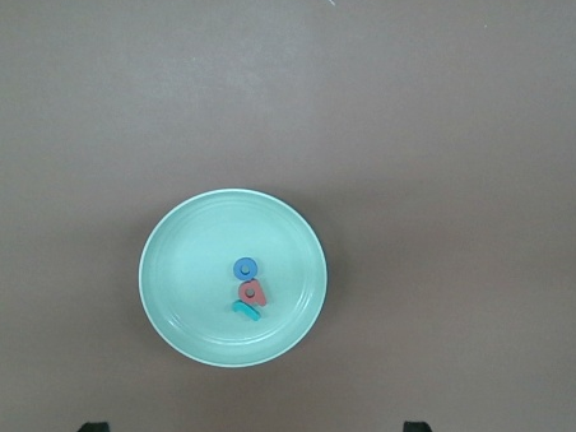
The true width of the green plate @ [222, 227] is 0.198 meters.
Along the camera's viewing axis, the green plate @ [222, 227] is 0.530 meters out.
